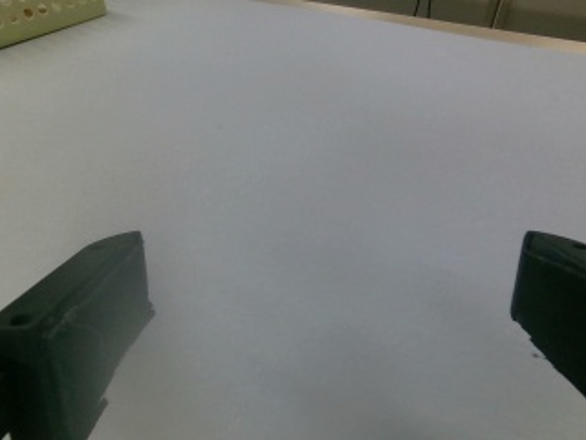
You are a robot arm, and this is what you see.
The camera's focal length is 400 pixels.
camera depth of pixel (433, 61): 33.1 cm
camera-to-pixel (140, 149) distance: 24.4 cm
pixel (249, 285) camera range: 16.8 cm
